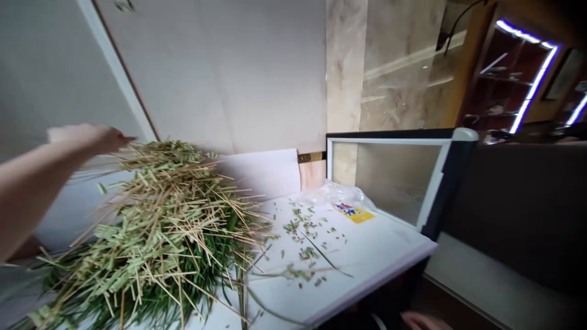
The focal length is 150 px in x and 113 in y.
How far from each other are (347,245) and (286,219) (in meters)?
0.261

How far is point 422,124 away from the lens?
1.137m

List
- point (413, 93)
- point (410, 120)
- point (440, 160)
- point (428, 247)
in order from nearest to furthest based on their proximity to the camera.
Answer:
point (440, 160) < point (428, 247) < point (413, 93) < point (410, 120)

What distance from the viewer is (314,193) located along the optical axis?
0.866 meters

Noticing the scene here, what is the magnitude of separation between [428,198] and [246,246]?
24.17 inches

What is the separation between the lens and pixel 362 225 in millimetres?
559

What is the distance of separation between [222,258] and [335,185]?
1.917 ft

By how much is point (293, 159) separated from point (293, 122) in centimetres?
25.0

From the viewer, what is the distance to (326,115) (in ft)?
2.665

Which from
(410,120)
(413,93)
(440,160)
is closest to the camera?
(440,160)

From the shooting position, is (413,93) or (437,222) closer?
(437,222)

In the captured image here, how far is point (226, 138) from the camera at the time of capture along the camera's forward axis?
2.212 feet

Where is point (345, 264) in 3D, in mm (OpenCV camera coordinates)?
(159, 356, 403)

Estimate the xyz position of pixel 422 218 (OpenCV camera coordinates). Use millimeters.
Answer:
(454, 228, 493)

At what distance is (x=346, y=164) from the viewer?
78.8 cm

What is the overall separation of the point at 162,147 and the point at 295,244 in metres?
0.607

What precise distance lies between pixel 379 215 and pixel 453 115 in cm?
139.6

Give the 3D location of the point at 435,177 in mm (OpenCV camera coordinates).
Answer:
(426, 40, 420)

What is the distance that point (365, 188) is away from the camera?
830 millimetres

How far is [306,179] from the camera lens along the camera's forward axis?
91.0cm

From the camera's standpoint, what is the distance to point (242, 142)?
70.1 cm

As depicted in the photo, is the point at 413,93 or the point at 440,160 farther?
the point at 413,93
